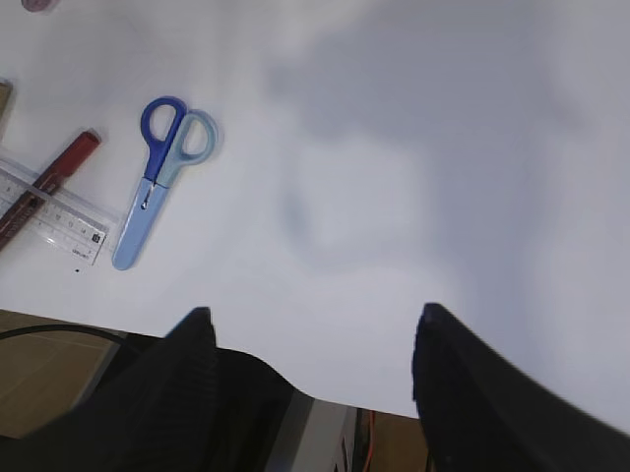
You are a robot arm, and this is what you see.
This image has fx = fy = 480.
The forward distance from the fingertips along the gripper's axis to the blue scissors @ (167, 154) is 8 inches.
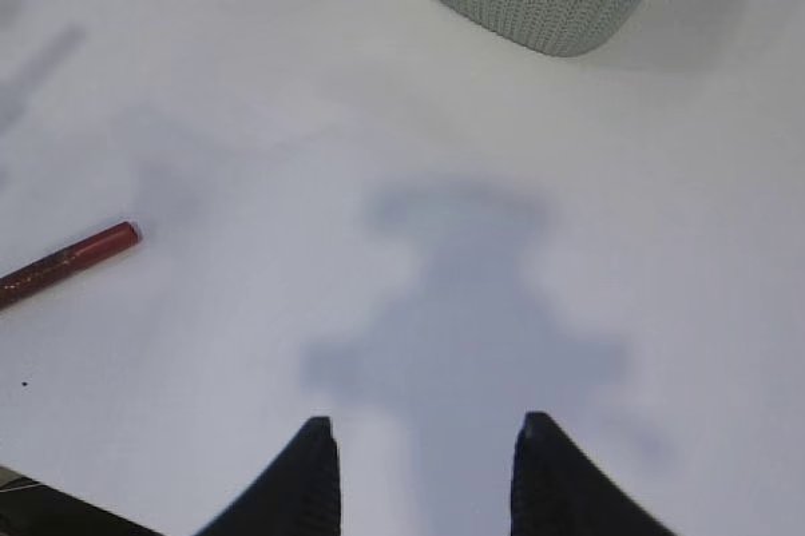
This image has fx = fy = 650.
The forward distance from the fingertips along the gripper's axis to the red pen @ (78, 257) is 9 inches.
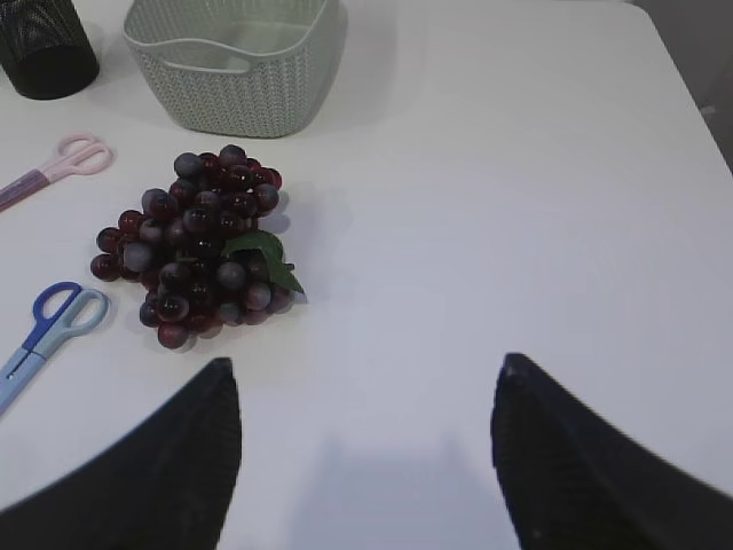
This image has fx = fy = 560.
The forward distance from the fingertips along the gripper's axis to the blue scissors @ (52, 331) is 9 inches.
